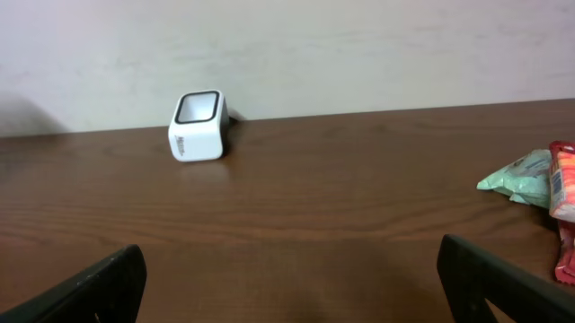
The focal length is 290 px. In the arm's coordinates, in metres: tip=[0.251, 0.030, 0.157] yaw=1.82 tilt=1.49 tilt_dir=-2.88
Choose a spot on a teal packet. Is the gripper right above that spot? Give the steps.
Teal packet: pixel (519, 180)
Where the gripper would land: below the picture
Gap right in the picture: about 0.254 m
Gap up in the picture: about 0.214 m
Picture right, in the arm's axes = (cos(yaw), sin(yaw)) = (cos(1.82), sin(1.82)) = (-0.247, 0.969)
Picture up, in the arm's axes = (-sin(yaw), cos(yaw)) = (-0.969, -0.247)
Move = gap right * picture right + gap up * picture up = 0.254 * (-0.247, 0.969) + 0.214 * (-0.969, -0.247) = (-0.270, 0.193) m
Target = tip + move = (0.251, 0.030) + (-0.270, 0.193) = (-0.019, 0.223) m
Distance to move = sqrt((-0.270)^2 + 0.193^2) = 0.332 m
Lined up (within 0.02 m)? 0.332 >= 0.02, so no
